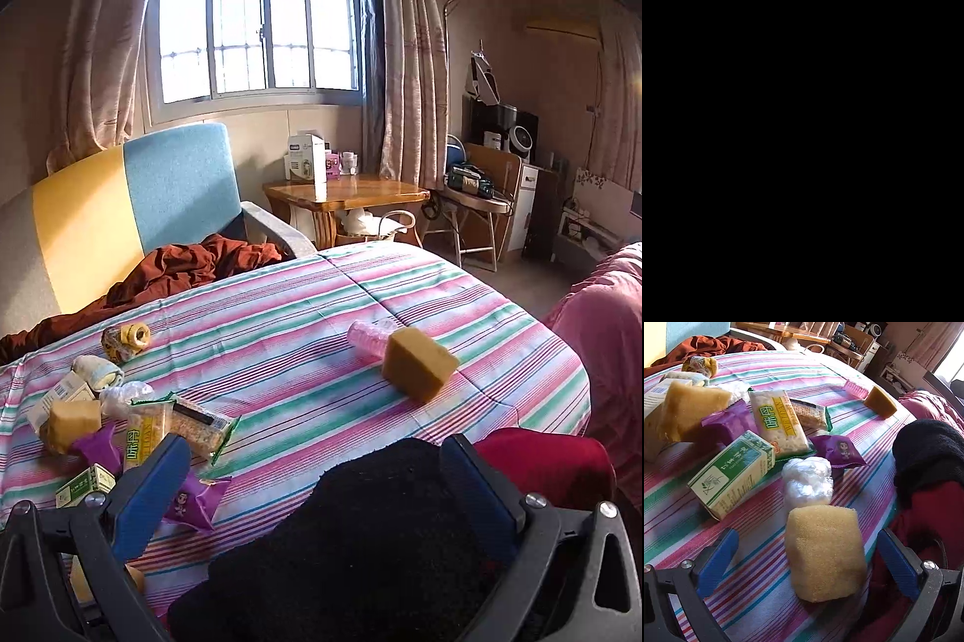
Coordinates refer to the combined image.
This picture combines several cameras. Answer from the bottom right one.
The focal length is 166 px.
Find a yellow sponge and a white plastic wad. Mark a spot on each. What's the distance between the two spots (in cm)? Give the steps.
Yellow sponge: pixel (824, 553), depth ~ 9.7 cm
White plastic wad: pixel (807, 480), depth ~ 13.0 cm
Offset in the image plane ~ 4.7 cm
Depth offset = 13.0 - 9.7 = 3.3 cm
Total distance = sqrt(offset in the image plane**2 + depth offset**2) = sqrt(4.7**2 + 3.3**2) = 5.7 cm
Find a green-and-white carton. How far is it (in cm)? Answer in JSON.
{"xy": [733, 473], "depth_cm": 11.3}
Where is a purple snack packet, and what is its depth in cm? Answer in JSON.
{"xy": [837, 452], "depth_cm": 17.7}
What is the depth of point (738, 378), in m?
0.26
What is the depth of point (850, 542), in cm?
10.8
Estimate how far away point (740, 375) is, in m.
0.26
